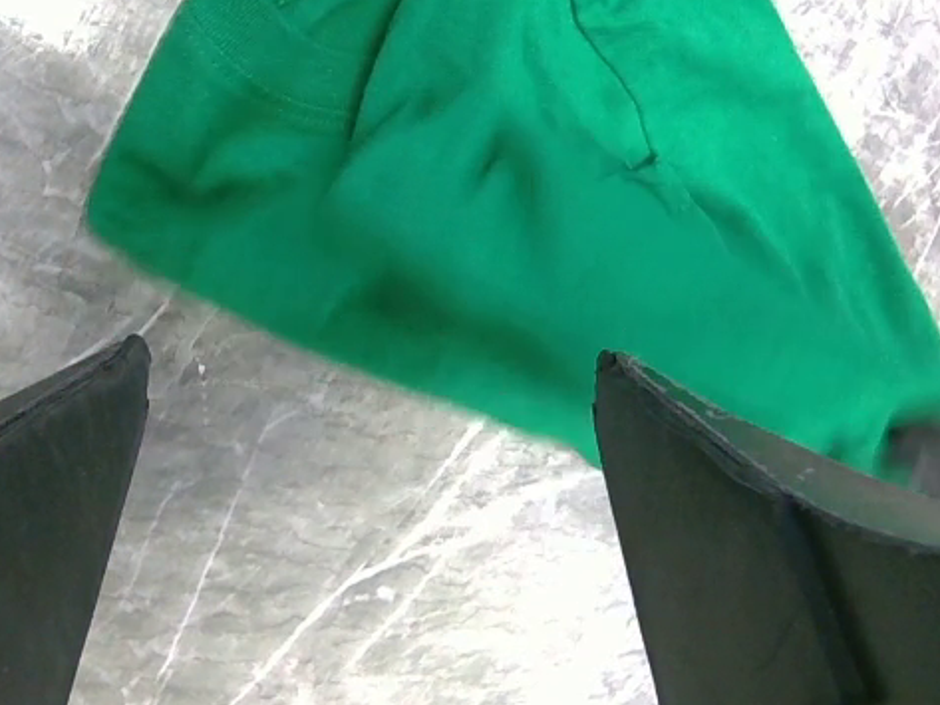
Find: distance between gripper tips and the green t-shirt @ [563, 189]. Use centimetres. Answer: The fingertips are 14.8 centimetres from the green t-shirt @ [563, 189].
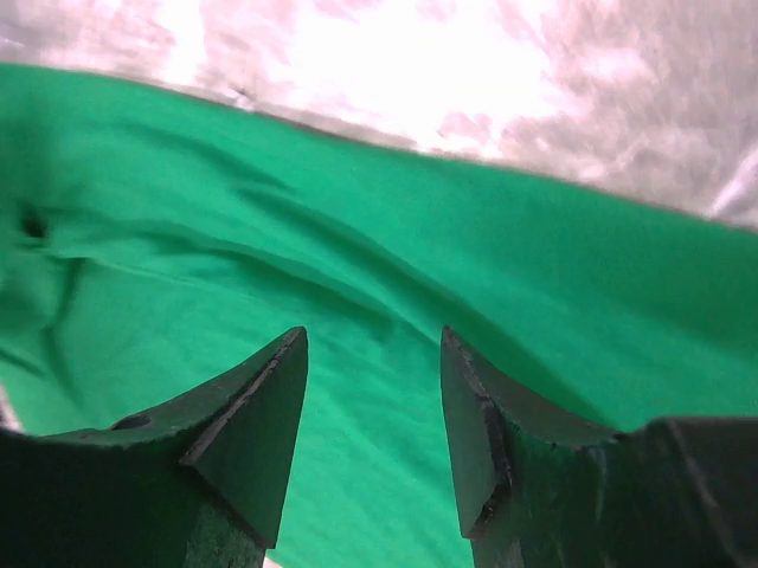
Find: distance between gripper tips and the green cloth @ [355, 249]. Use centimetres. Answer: The fingertips are 7.5 centimetres from the green cloth @ [355, 249].
